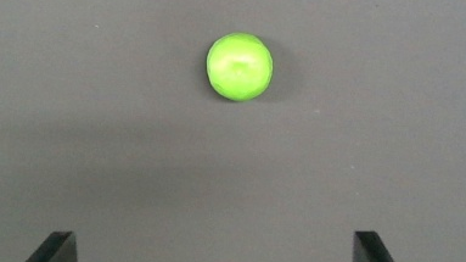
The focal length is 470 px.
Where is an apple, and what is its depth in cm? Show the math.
Location: (241, 66)
Edges: (239, 33), (239, 101)
Apparent size = 101 - 33 = 68 px
Physical size ≈ 7.7 cm
Distance = focal length * physical size / apparent size = 470 * 7.7 / 68 = 53.2 cm
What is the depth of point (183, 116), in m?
0.600
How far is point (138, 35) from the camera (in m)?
0.581
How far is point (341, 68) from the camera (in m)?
0.581
